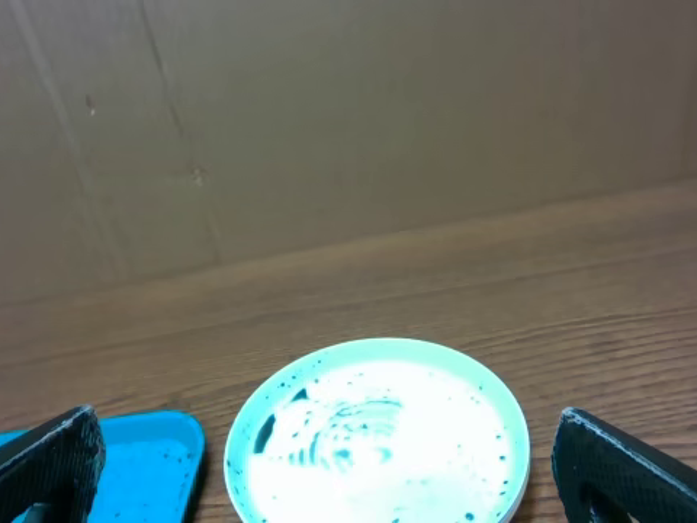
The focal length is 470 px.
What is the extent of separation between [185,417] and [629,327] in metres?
0.354

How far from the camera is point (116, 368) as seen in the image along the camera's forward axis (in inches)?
18.21

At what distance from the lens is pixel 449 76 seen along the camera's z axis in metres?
0.548

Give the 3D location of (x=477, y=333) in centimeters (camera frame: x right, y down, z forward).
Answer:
(11.0, 6.2, 41.1)

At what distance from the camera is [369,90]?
55.1 cm

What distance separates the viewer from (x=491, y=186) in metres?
0.610

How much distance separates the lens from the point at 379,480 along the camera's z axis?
28.5cm

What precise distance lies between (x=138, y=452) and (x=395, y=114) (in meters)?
0.443

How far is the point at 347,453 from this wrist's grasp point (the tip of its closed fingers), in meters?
0.228

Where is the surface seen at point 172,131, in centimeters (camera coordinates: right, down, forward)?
(-21.5, -15.8, 56.2)

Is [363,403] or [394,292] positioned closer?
[363,403]

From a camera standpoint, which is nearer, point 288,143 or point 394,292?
point 394,292

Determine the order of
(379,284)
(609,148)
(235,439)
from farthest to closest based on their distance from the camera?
(609,148) → (379,284) → (235,439)

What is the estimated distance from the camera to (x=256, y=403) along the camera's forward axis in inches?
13.35

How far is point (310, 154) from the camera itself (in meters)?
0.582

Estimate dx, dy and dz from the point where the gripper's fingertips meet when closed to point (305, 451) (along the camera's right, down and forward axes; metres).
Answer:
(-0.024, 0.091, 0.216)

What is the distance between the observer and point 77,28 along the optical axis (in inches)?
19.93

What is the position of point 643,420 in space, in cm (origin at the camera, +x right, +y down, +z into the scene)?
(18.4, 9.9, 30.1)

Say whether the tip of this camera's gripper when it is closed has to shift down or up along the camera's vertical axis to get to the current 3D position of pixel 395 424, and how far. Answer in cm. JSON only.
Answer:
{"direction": "down", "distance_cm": 7.6}

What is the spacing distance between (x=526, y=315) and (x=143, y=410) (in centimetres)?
34.3

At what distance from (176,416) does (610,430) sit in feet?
1.113

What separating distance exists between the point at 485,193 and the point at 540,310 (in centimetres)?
23.1

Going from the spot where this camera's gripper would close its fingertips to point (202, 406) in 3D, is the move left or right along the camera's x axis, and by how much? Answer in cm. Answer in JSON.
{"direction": "left", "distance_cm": 11.7}

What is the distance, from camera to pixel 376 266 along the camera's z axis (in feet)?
1.819

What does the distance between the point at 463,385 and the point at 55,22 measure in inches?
22.18

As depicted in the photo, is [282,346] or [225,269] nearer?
[282,346]

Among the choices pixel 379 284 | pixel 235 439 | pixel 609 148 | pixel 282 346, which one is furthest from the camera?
pixel 609 148
